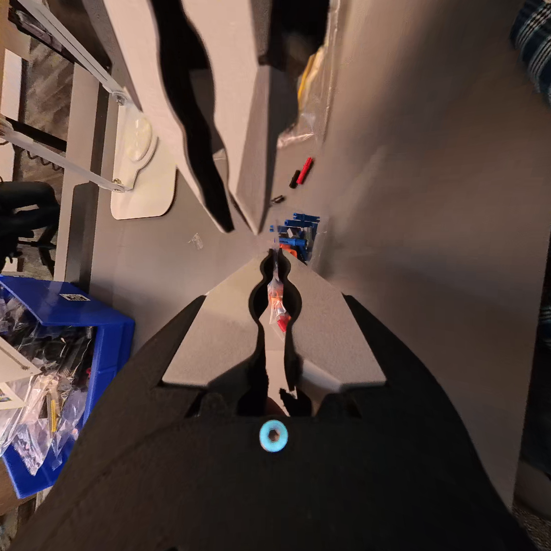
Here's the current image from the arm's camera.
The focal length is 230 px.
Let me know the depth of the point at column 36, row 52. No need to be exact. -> approximately 3.05 metres
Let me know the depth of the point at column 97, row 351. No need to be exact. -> approximately 0.29 metres
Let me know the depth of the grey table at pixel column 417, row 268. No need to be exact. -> approximately 0.16 metres
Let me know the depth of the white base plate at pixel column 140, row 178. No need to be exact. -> approximately 0.35 metres
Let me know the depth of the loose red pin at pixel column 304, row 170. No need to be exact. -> approximately 0.21 metres
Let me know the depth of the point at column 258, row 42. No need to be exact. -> approximately 0.07 metres
